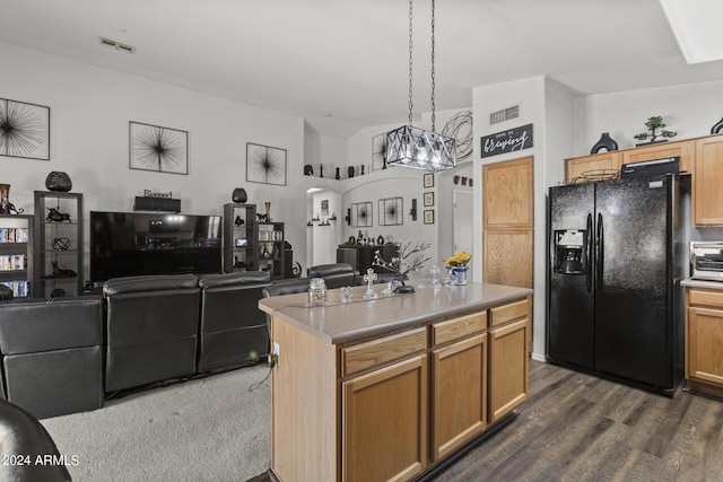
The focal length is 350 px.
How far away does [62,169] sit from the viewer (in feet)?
16.0

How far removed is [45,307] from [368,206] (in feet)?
19.6

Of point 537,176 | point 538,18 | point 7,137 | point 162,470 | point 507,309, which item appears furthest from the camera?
point 7,137

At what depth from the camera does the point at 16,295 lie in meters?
4.44

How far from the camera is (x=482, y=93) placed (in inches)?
173

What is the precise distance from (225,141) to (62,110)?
2.22 meters

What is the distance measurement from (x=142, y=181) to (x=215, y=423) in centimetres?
446

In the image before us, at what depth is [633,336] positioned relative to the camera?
10.0 ft

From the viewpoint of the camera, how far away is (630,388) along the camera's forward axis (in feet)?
10.1

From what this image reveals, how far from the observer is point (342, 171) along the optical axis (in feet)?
27.5

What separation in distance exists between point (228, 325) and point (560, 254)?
329 centimetres

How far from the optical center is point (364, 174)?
7969mm

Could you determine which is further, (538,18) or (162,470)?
(538,18)

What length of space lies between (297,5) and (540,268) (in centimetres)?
352

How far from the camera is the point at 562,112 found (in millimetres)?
4039

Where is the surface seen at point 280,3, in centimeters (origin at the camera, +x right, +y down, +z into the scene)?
(-72, -211, 313)

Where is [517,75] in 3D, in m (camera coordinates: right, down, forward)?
(1.73, -1.84, 3.91)

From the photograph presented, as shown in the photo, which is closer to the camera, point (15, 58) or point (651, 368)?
point (651, 368)

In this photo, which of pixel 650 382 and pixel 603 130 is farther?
pixel 603 130

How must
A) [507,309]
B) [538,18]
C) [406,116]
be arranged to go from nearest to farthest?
1. [507,309]
2. [538,18]
3. [406,116]

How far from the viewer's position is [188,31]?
3.74 m

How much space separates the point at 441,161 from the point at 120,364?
2.98 m

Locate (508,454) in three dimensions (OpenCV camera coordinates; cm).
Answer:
(89, 130, 214)
